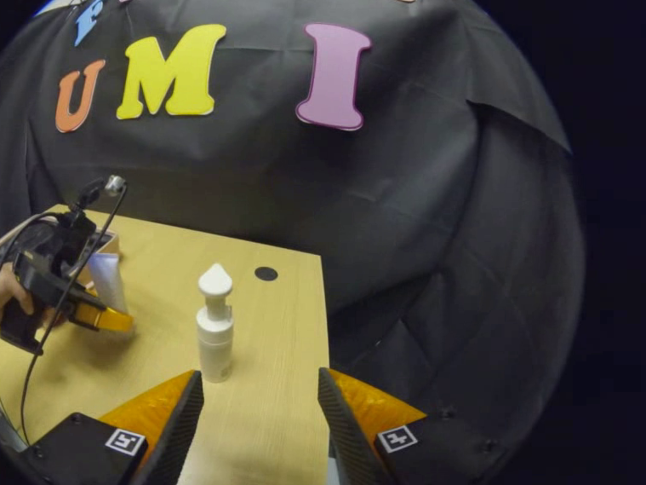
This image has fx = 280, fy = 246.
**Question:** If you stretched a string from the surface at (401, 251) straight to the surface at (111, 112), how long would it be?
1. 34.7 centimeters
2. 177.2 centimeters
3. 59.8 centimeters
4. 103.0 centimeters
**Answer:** 4.

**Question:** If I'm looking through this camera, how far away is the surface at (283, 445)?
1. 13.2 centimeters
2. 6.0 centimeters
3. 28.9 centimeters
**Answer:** 3.

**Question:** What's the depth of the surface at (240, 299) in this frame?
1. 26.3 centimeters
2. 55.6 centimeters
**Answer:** 2.

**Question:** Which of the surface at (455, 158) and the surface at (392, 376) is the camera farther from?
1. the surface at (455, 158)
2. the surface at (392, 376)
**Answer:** 2.

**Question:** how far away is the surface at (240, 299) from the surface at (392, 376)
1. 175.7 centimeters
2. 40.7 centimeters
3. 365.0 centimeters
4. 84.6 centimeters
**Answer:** 4.

